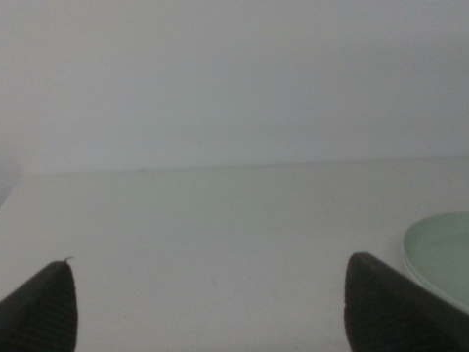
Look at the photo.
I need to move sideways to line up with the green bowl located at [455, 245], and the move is 263 mm right.
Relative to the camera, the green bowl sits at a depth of 457 mm.
